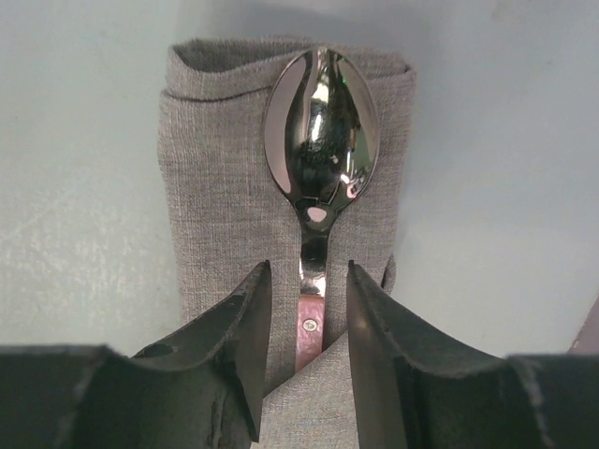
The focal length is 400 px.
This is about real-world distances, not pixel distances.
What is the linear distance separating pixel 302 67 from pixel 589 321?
197 mm

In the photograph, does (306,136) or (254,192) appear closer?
(306,136)

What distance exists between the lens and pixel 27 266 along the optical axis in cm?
17.9

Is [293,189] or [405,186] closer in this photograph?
[293,189]

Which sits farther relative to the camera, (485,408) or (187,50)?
(187,50)

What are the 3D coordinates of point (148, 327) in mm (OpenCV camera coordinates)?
(-71, 49, 193)

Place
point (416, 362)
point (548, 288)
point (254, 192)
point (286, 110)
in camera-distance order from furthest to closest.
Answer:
1. point (548, 288)
2. point (254, 192)
3. point (286, 110)
4. point (416, 362)

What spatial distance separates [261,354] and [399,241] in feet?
0.32

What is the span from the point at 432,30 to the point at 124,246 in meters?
0.15

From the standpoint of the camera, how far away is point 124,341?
195mm

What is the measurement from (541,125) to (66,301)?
0.22m

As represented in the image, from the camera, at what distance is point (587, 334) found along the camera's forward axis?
20.7 cm

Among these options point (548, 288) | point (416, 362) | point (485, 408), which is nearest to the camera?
point (485, 408)

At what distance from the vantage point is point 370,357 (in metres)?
0.08

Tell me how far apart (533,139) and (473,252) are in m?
0.06

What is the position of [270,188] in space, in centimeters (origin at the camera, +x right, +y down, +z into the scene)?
(-1.0, -1.3, 14.9)

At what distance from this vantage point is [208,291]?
164 mm

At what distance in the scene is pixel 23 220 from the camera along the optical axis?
171 mm

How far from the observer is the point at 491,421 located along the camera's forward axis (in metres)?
0.04

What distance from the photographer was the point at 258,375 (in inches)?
4.06

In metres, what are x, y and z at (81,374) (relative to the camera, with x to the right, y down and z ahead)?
(-0.017, 0.012, 0.033)

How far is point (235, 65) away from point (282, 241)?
6.6 centimetres

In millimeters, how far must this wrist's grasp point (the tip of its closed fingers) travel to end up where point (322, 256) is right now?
12

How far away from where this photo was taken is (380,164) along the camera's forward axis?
148mm

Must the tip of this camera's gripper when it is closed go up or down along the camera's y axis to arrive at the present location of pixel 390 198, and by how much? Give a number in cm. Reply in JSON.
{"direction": "up", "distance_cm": 2.7}

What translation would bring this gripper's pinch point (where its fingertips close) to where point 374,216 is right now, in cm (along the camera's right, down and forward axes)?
(2.6, -2.0, 0.8)

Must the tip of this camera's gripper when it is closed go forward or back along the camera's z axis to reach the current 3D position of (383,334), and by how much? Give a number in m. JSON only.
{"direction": "back", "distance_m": 0.067}
